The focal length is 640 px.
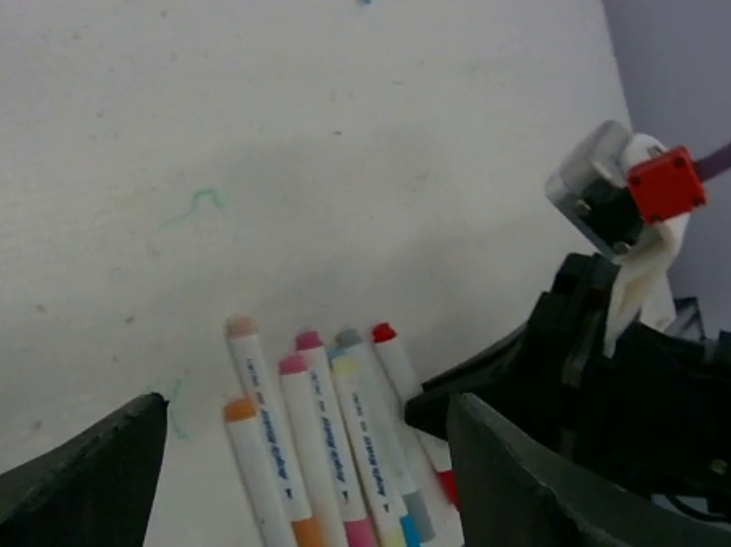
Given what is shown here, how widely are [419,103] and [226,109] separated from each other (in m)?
0.153

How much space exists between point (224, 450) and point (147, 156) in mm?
125

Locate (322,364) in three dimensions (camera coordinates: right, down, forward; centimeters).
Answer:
(-2.0, 4.3, 29.6)

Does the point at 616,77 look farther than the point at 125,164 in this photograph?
Yes

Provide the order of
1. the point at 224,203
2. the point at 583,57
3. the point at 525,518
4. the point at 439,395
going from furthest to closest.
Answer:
the point at 583,57 → the point at 439,395 → the point at 224,203 → the point at 525,518

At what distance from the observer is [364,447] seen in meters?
0.300

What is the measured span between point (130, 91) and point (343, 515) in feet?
0.687

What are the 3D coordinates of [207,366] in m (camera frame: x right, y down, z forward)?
(-0.066, 0.039, 0.262)

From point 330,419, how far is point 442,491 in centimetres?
10.7

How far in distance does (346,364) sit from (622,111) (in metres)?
0.514

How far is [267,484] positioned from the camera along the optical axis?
0.263 meters

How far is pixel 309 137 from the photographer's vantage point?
1.073ft

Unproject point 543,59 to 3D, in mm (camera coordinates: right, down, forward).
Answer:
(151, -182, 546)

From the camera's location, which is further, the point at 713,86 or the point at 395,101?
the point at 713,86

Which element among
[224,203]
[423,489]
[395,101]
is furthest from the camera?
[395,101]

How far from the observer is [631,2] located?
699mm

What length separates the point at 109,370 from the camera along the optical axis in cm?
23.1

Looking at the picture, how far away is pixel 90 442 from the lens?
0.104 meters

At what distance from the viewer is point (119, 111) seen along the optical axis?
0.250 meters

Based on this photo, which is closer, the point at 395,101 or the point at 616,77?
the point at 395,101

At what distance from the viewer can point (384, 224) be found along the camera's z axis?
359mm

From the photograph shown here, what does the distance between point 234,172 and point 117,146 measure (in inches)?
2.20

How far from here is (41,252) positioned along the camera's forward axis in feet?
0.721
